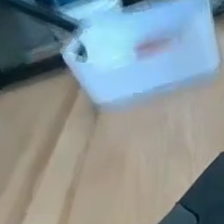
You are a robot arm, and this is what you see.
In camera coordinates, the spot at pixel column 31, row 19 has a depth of 74 cm.
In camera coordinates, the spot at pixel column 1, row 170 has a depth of 52 cm.
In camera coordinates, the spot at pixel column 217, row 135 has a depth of 39 cm.
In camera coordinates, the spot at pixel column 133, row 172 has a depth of 40 cm.
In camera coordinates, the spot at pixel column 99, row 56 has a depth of 63 cm.
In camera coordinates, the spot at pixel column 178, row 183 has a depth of 35 cm.
